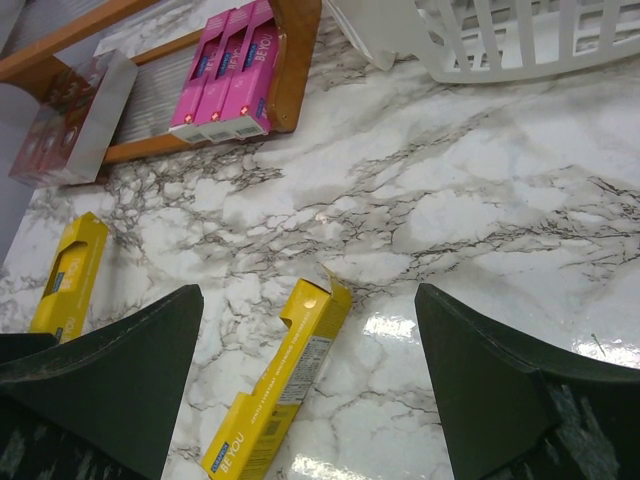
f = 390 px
end effector to the pink carton at (181, 125) axial	27.6 centimetres
nearest to gripper (the yellow carton at (61, 312) | the basket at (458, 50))	the basket
L/R offset from the jaws to the pink carton at (181, 125)	left by 13.9 centimetres
